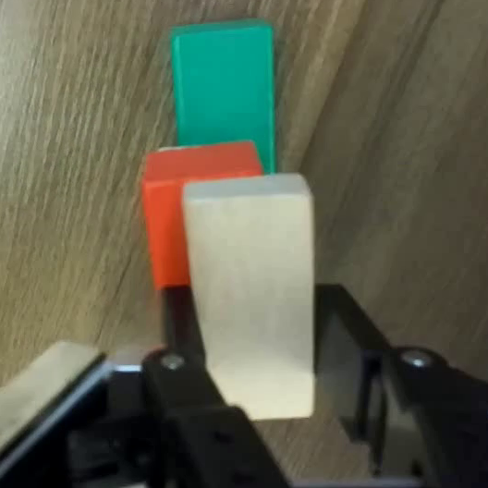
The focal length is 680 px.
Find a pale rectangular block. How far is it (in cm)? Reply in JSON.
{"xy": [250, 213], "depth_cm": 15.7}
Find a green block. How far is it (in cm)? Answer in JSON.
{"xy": [222, 51], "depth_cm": 20.1}
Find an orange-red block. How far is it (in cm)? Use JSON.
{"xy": [209, 162], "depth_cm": 17.9}
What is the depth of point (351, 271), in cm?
26.0
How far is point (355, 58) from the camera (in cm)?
22.8
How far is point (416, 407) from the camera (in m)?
0.11
